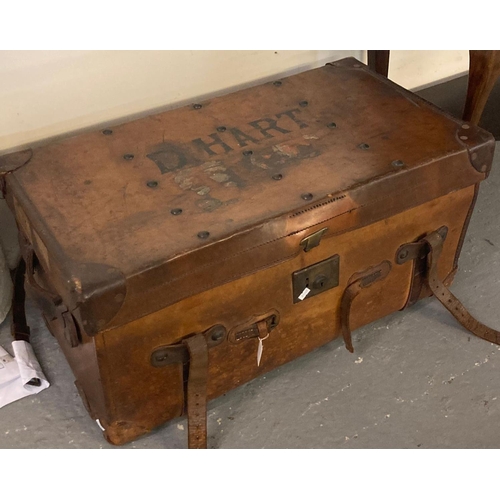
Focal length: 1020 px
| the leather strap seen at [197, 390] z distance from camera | 1.64 metres. |
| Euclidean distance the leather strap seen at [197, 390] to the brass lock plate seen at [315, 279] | 0.27 metres. |
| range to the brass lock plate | 1.69 metres. |
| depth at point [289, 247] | 1.61 metres. |
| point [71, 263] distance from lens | 1.52 metres. |
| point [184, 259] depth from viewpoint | 1.53 metres. |
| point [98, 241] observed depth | 1.55 metres. |
